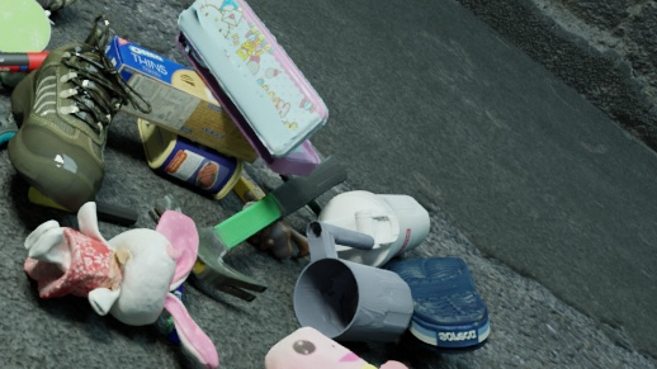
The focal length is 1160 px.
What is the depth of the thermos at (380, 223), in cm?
140.7
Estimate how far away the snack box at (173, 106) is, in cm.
124.0
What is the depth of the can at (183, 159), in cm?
130.5
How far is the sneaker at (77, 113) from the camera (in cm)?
107.7
